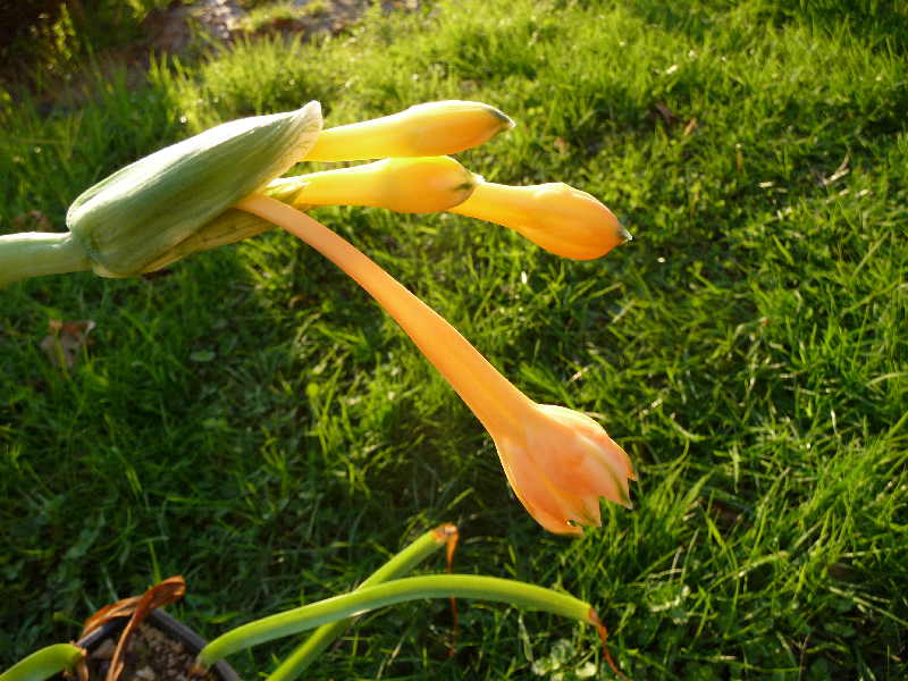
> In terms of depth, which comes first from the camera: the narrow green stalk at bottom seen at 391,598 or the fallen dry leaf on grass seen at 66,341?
The narrow green stalk at bottom.
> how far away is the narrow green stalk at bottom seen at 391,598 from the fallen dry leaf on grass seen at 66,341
20.0 inches.
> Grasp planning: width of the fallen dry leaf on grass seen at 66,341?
1.2 inches.
